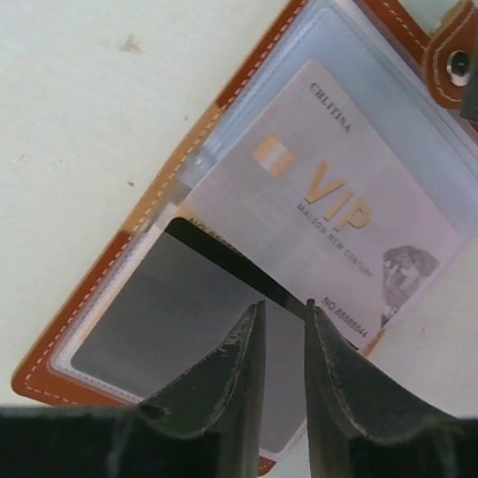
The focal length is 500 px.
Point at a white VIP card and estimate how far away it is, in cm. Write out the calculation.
Location: (310, 197)
Edge pixels: (274, 278), (388, 149)
Size in the image = sqrt((388 - 274)**2 + (278 - 149)**2) = 172 px
Physical size ~ 5.3 cm
Distance = focal length * physical size / size in the image = 500 * 5.3 / 172 = 15.4 cm
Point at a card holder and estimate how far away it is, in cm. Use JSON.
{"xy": [354, 10], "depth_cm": 13.6}
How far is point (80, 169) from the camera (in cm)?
13.4
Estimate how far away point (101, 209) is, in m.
0.14
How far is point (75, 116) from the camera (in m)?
0.13
